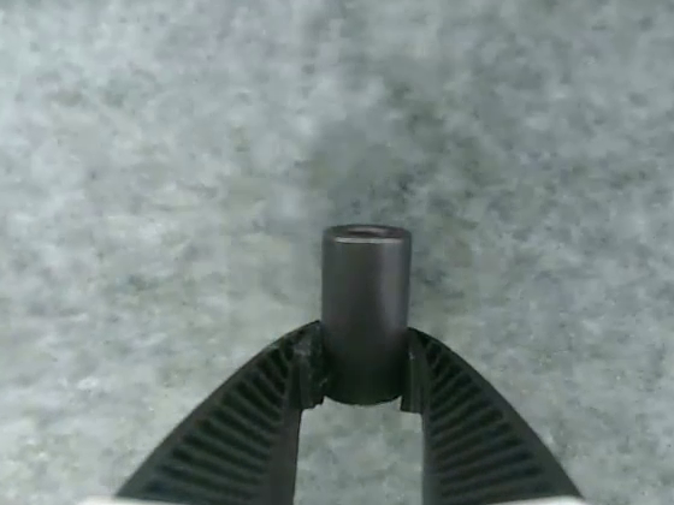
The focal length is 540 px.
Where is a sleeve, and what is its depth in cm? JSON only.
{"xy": [365, 309], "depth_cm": 11.2}
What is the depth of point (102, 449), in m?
0.142
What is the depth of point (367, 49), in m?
0.113
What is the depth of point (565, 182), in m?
0.119
